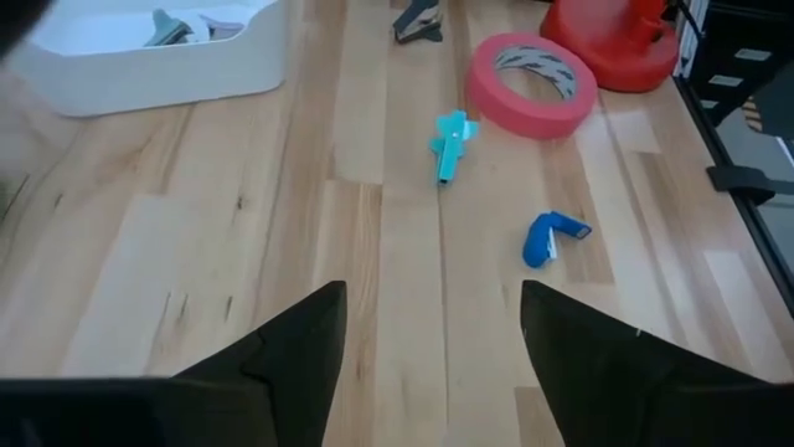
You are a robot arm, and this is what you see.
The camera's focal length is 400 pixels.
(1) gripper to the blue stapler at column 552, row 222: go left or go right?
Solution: Right for the blue stapler at column 552, row 222.
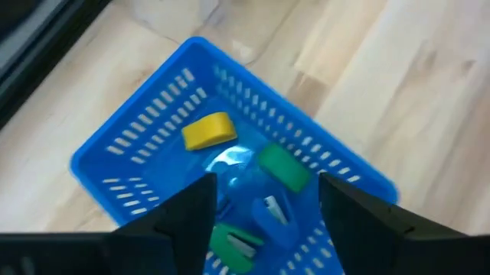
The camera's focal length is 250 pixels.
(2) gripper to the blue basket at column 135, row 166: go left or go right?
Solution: Left for the blue basket at column 135, row 166.
